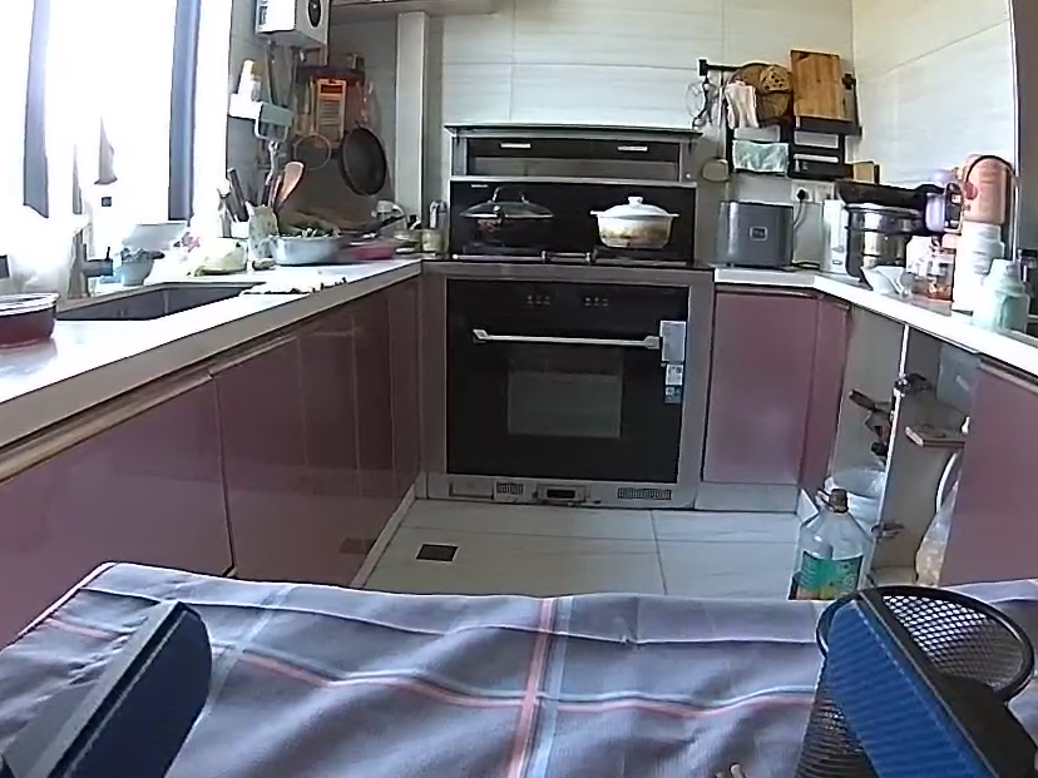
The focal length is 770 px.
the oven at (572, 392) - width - 0.9 meters
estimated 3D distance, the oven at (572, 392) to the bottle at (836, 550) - 1.0 meters
